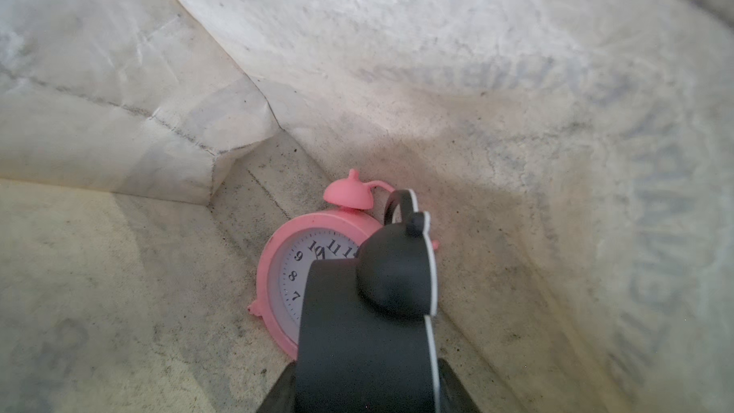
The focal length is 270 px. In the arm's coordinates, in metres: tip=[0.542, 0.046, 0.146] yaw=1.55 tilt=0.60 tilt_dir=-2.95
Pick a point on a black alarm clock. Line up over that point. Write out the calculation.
Black alarm clock: pixel (363, 335)
Spot straight below the gripper: (367, 374)
Offset right in the image ≈ 0.002 m
Offset up in the image ≈ 0.017 m
Image right, in the arm's axes = (cos(yaw), sin(yaw)) = (cos(1.55), sin(1.55)) = (0.021, 1.000)
Image up, in the arm's axes = (-sin(yaw), cos(yaw)) = (-1.000, 0.021)
Move = offset right × image right + offset up × image up = 0.002 × (0.021, 1.000) + 0.017 × (-1.000, 0.021) = (-0.017, 0.002) m
Target = tip + move = (0.542, 0.046) + (-0.017, 0.002) = (0.525, 0.048) m
Distance to move = √((-0.017)² + 0.002²) = 0.017 m
Lined up to begin with (within 0.02 m)? 0.017 < 0.02, so yes
